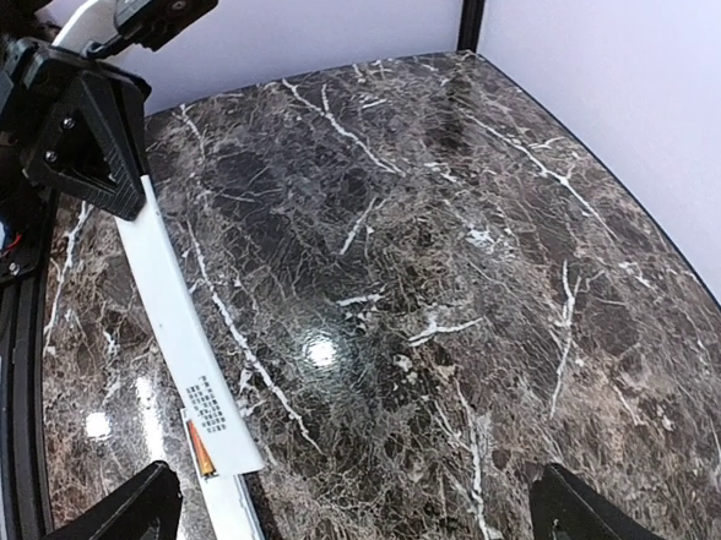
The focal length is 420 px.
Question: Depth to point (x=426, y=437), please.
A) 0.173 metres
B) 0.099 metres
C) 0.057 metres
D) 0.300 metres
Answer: D

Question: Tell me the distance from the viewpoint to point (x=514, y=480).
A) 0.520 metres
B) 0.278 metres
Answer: B

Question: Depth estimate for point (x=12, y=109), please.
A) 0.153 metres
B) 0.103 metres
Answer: A

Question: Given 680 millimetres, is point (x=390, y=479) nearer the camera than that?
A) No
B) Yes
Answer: B

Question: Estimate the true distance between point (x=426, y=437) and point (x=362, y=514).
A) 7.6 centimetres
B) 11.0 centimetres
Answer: A

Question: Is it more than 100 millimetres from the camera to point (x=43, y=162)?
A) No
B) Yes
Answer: B

